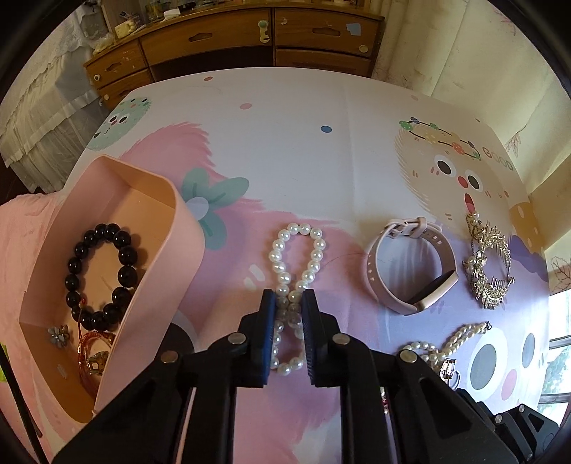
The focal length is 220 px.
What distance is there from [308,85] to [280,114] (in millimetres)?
78

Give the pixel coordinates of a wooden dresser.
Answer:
(232, 39)

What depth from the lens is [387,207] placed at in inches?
6.03

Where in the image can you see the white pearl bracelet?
(297, 246)

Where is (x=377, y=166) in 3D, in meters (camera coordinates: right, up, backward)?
(0.079, 0.065, -0.168)

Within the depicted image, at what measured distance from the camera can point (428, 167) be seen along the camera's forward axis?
17.1cm

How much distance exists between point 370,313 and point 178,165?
19.1cm

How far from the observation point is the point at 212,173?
0.542 feet

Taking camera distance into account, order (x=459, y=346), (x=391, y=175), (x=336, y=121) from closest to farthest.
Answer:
(x=459, y=346), (x=391, y=175), (x=336, y=121)

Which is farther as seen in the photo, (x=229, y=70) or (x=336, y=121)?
(x=229, y=70)

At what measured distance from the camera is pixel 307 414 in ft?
0.337

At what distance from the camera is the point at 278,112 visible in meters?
0.194

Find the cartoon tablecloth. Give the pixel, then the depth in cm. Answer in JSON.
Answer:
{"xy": [286, 143], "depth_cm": 17.7}

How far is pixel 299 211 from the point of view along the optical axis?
0.151 meters

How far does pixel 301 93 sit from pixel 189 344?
264mm

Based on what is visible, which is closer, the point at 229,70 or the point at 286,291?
the point at 286,291

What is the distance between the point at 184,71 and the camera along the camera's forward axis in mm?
585

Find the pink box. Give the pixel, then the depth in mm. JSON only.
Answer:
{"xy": [168, 257], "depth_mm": 100}

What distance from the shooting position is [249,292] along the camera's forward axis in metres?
0.132

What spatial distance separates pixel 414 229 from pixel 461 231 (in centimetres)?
6.6

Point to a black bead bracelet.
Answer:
(104, 271)

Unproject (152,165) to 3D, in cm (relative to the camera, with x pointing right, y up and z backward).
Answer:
(-12.4, 7.2, -17.2)
